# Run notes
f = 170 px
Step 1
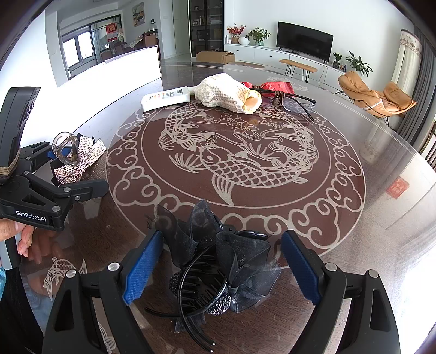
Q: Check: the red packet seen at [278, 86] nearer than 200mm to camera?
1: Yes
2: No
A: 2
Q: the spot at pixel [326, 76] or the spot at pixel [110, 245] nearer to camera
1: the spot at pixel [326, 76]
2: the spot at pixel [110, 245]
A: 2
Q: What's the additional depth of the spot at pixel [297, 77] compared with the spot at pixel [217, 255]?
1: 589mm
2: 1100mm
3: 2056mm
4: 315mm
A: 3
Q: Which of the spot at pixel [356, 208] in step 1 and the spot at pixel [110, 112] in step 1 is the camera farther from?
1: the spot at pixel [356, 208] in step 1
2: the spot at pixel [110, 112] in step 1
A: 2
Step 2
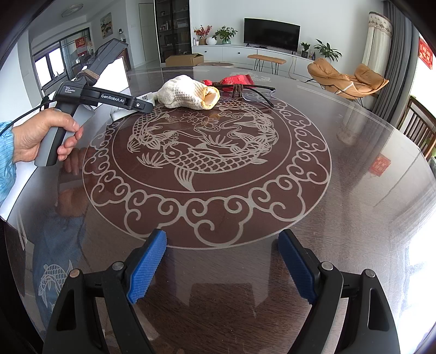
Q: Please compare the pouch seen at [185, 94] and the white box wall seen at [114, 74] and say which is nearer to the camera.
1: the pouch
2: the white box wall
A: 1
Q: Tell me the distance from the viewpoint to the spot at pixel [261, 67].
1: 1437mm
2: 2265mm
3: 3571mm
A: 2
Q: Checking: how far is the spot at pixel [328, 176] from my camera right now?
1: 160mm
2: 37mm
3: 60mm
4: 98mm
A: 1
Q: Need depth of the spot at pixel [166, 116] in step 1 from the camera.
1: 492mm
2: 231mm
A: 2
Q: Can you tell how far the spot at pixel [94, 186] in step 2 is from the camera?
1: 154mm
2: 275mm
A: 1
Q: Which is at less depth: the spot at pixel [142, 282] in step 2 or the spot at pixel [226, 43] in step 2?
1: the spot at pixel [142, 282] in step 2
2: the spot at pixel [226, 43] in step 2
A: 1
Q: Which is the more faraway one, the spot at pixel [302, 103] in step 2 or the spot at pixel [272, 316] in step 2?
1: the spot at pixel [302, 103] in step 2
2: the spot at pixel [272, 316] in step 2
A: 1
